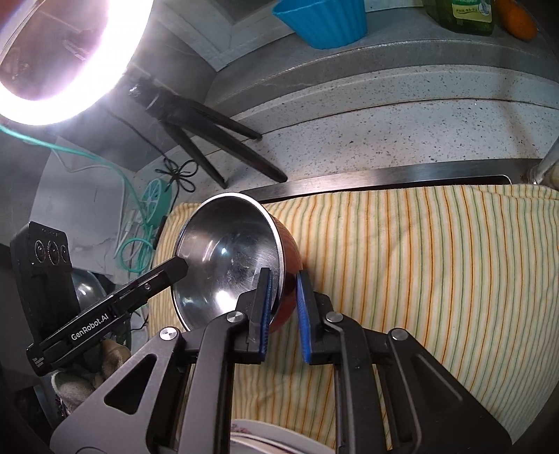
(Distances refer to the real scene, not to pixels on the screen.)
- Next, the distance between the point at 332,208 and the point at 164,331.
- 0.171 meters.
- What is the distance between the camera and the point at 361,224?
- 0.176 meters.
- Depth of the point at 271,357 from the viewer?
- 0.178 meters.
